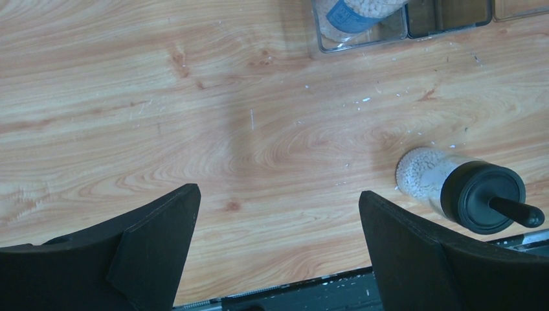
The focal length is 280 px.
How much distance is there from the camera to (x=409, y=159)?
0.323 metres

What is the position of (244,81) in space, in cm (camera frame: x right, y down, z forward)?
(-3.8, -8.4, 30.6)

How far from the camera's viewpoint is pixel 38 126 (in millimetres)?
297

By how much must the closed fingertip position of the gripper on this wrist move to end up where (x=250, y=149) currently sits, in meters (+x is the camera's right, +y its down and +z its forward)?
(-0.033, -0.028, 0.171)

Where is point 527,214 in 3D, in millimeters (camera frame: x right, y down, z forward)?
(179, 40, 200)

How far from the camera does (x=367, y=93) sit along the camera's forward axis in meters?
0.319

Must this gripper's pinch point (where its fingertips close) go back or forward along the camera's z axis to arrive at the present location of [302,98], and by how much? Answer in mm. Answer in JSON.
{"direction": "forward", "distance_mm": 165}

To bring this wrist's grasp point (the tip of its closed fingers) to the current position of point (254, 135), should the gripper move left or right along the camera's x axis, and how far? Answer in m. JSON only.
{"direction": "left", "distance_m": 0.027}

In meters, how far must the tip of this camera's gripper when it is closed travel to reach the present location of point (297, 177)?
0.183

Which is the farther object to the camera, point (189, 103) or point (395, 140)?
point (395, 140)

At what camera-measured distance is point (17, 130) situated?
0.296 meters

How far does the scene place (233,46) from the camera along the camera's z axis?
0.299m

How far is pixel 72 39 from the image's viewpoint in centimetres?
28.4

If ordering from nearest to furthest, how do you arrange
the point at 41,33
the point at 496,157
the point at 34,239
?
the point at 41,33 < the point at 34,239 < the point at 496,157

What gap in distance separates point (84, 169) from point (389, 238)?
330 millimetres

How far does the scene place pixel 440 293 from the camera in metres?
0.073

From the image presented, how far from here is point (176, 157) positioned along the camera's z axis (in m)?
0.315

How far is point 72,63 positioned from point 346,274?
1.320ft

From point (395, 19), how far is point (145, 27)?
269 millimetres

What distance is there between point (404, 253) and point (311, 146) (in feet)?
0.776

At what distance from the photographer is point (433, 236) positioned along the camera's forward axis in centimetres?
8.4

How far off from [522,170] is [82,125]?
0.529 m

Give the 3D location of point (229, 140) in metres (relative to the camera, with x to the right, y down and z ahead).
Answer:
(-0.056, -0.020, 0.317)

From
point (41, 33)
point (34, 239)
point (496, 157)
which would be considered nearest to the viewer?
point (41, 33)

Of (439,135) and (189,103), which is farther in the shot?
(439,135)

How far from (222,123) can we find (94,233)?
0.240 metres

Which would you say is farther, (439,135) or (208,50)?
(439,135)
